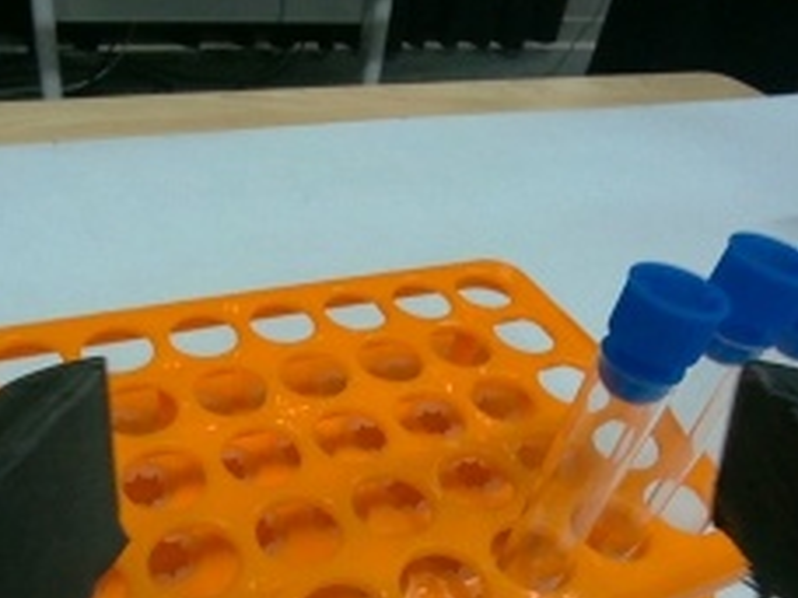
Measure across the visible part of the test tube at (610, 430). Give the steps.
Actual size ≈ 1.4 cm
Endpoints: (570, 406), (639, 448)
Size in the image = √((639 − 570)² + (448 − 406)²) = 81 px
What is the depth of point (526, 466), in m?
0.19
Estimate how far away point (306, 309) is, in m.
0.22
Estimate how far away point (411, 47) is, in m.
2.36
